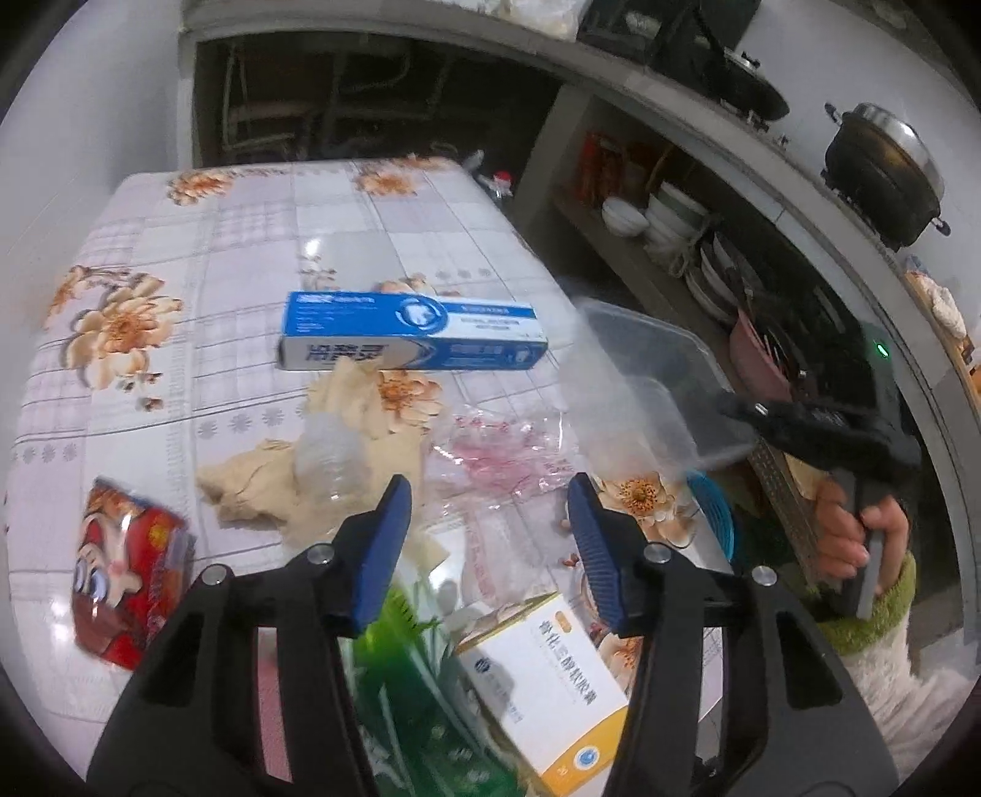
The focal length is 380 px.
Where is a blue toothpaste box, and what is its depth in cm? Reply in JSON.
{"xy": [411, 335], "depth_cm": 25.3}
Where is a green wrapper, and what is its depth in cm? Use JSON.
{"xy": [417, 693], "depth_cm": 11.0}
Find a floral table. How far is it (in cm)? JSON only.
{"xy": [215, 246], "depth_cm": 28.3}
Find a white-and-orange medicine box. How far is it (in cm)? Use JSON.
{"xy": [546, 681], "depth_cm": 15.1}
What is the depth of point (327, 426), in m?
0.179
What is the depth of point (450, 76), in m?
0.918
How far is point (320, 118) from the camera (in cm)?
90.0
